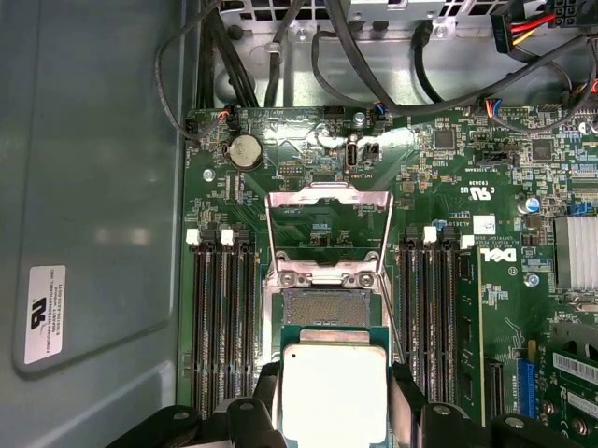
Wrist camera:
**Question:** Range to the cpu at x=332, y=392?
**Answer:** 146 mm

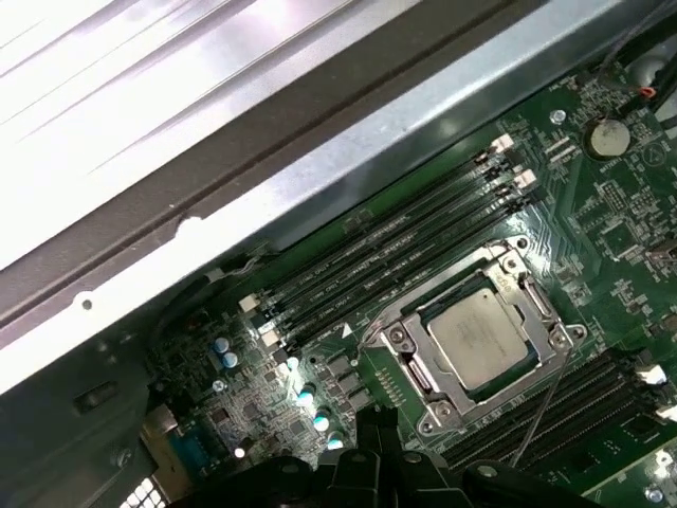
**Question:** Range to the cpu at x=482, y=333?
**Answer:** 213 mm

